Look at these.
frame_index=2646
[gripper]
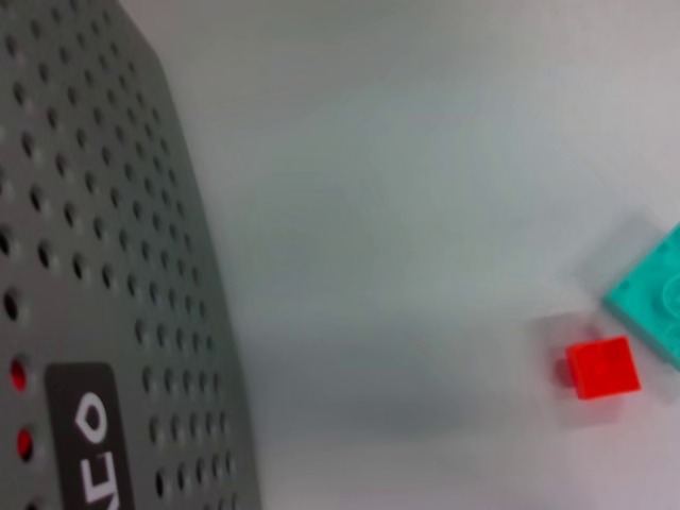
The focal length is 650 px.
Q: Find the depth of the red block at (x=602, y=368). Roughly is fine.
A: 18 cm
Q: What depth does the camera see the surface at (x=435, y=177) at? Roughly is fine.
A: 21 cm
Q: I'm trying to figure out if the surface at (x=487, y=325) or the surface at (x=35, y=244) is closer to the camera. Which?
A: The surface at (x=35, y=244)
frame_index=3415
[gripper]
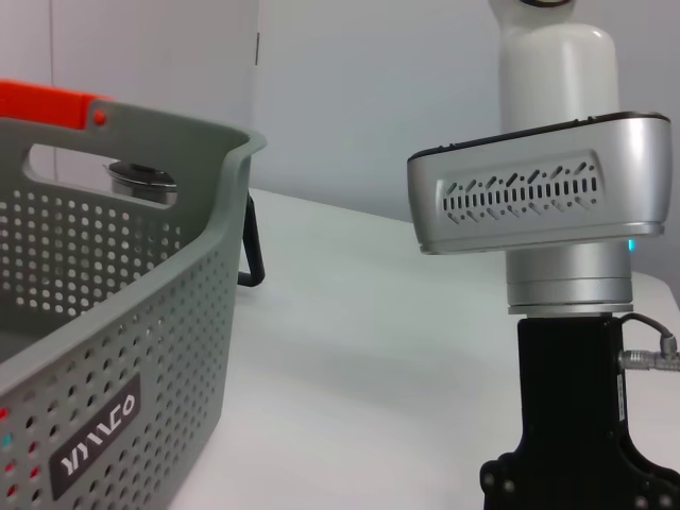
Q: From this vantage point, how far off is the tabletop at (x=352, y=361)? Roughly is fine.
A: 52 cm
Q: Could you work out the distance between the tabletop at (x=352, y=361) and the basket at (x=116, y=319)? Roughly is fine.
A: 31 cm
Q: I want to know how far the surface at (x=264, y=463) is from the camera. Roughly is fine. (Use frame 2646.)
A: 20 cm
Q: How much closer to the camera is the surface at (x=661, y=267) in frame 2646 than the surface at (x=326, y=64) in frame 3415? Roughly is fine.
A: 69 cm
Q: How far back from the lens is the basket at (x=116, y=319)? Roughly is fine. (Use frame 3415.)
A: 23 cm
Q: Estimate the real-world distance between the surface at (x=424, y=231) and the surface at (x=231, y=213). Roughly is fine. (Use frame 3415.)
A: 10 cm
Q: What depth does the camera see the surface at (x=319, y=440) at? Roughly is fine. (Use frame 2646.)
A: 20 cm
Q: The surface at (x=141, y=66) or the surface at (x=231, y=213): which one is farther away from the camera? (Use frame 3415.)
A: The surface at (x=141, y=66)
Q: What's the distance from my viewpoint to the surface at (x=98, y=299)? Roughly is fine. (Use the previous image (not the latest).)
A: 12 cm
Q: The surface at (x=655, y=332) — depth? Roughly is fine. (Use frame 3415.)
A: 66 cm
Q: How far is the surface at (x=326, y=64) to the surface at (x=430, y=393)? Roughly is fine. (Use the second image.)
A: 54 cm
